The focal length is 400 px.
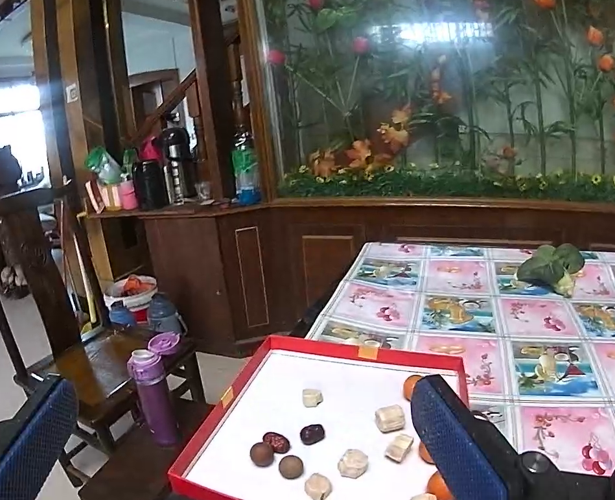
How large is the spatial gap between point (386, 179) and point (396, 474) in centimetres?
142.5

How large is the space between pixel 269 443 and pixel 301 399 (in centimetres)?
9.8

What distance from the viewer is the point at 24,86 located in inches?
137.93

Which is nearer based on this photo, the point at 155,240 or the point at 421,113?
the point at 421,113

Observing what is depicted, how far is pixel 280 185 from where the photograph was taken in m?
1.78

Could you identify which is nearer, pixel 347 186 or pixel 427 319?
pixel 427 319

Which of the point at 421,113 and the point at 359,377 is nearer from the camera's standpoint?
the point at 359,377

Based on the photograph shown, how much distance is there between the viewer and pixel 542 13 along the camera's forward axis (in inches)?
47.70

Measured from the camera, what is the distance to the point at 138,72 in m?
4.73

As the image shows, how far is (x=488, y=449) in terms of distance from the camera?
0.08 meters

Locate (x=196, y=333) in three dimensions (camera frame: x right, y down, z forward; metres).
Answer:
(-0.551, 0.418, 1.926)

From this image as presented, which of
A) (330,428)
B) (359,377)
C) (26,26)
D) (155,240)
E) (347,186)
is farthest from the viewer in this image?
(26,26)

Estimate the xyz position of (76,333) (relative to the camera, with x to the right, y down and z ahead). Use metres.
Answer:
(-0.717, 0.262, 1.083)

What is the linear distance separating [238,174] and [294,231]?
0.35 metres

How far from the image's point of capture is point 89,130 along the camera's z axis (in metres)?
1.89

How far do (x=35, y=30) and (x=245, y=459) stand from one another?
261.0 cm

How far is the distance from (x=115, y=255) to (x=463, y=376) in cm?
210.8

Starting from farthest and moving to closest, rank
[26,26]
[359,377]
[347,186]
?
[26,26]
[347,186]
[359,377]

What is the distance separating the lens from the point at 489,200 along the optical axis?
1479 mm

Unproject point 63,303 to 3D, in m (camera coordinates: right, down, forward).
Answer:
(-0.733, 0.161, 1.041)

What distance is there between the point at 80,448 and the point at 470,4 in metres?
2.24

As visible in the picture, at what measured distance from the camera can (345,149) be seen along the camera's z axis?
165.1 centimetres

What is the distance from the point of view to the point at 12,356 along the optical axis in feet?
2.88
